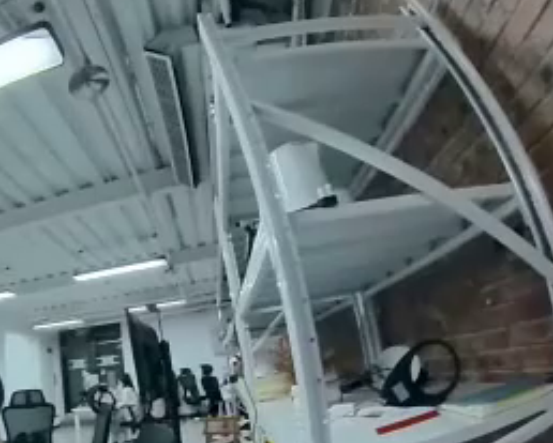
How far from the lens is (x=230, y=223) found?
162.1cm

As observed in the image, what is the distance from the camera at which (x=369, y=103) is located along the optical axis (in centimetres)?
112.0

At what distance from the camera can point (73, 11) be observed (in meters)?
1.360

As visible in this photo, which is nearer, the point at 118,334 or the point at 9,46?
the point at 9,46

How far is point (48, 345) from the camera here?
10.422 ft

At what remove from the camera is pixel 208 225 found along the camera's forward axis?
4139mm

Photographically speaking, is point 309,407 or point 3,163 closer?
point 309,407

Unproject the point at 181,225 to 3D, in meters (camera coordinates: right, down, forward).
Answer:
(-1.138, 0.030, 3.936)

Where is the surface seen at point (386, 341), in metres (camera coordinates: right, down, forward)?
(0.530, 0.515, 1.521)

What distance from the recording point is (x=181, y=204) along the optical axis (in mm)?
3447

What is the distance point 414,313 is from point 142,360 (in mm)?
1808

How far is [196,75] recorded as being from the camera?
5.728 feet

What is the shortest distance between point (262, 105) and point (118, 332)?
12.718 ft

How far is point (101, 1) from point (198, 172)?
141.6 centimetres

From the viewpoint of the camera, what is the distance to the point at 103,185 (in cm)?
268.4

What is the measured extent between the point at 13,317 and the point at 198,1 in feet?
12.889

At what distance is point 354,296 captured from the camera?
164.7cm

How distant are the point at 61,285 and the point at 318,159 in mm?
3543

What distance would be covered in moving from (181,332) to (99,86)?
3527mm

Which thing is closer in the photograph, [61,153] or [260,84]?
[260,84]

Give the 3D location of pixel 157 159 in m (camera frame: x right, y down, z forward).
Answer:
(-0.973, -0.567, 2.715)

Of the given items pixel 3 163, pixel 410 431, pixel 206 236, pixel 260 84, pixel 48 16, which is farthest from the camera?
pixel 206 236

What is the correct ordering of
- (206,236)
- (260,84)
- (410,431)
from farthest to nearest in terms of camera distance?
(206,236), (260,84), (410,431)
